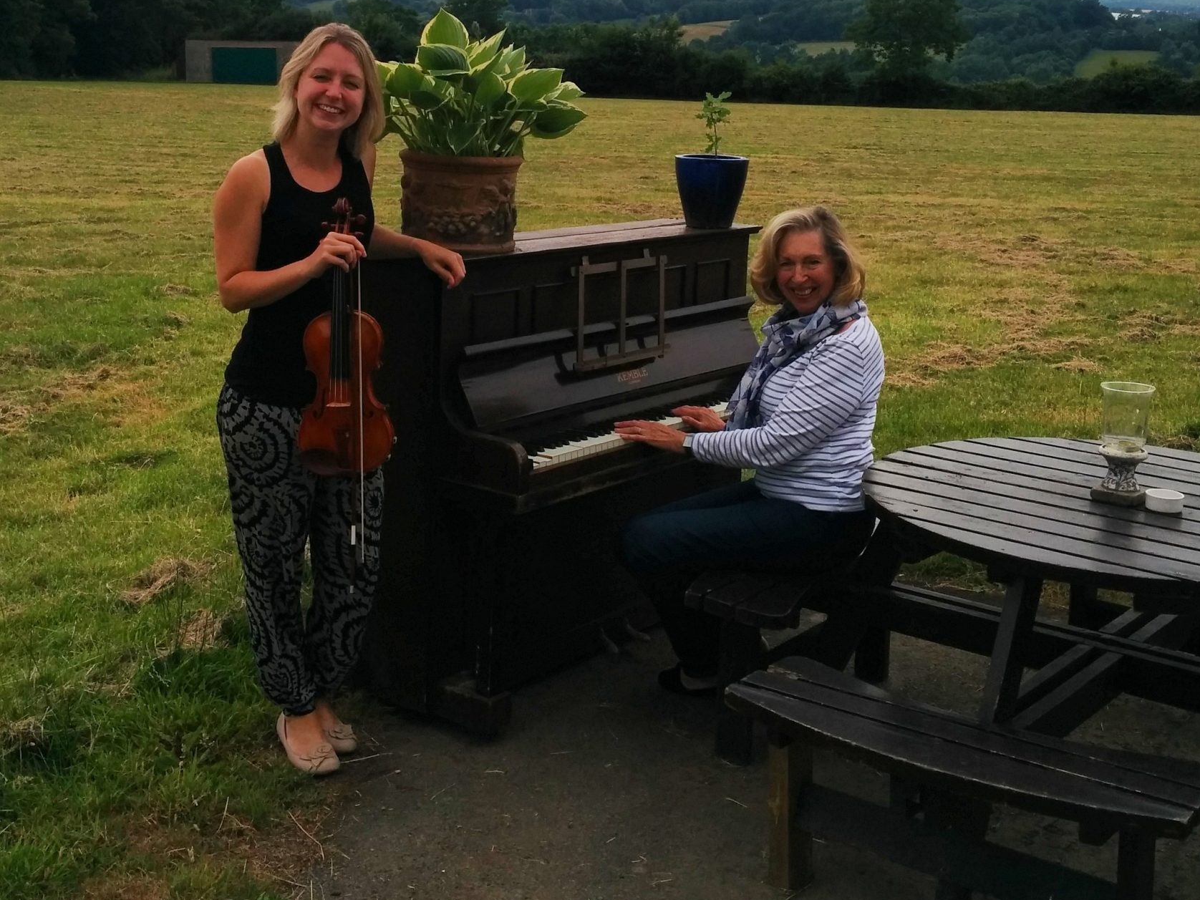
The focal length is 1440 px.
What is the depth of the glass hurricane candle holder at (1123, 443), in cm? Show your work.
Edges: (1128, 382), (1117, 504)
Real size ~ 32.9 cm
Size in the image = sqrt((1128 - 1117)**2 + (504 - 382)**2) = 122 px
Distance from the camera = focal length * real size / size in the image = 1440 * 32.9 / 122 = 388.3 cm
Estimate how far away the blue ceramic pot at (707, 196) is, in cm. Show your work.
Edges: (711, 153), (711, 229)
Real size ~ 27.6 cm
Size in the image = 229 - 153 = 76 px
Distance from the camera = focal length * real size / size in the image = 1440 * 27.6 / 76 = 522.9 cm
